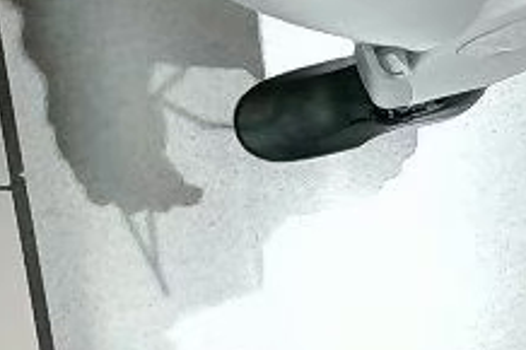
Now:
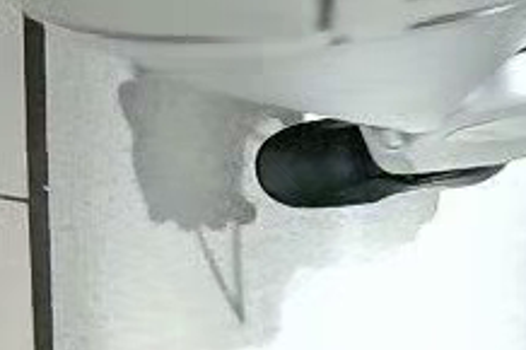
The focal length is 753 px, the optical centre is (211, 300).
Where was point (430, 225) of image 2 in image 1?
[410, 165]
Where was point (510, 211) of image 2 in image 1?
[489, 140]
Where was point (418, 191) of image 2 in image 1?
[398, 131]
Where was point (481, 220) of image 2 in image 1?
[460, 153]
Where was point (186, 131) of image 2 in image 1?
[158, 97]
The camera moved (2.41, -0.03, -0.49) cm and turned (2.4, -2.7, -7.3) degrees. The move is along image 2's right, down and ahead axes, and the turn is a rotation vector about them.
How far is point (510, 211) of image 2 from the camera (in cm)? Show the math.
Same point in image 1: (489, 140)
Lens distortion: small
Corrected for the turn = (489, 140) rotated by (-2.4, 2.7, 7.3) degrees = (544, 209)
Disparity in x = 544 - 510 = 34 px
Pixels from centre = 544 - 211 = 333 px
Depth = (focal length * move right - pixels from centre * move ahead) / disparity = (753 * 2.41 - 333 * (-0.49)) / 34 = (1814.73 - (-163.17)) / 34 = 1977.9 / 34 = 58.2 cm
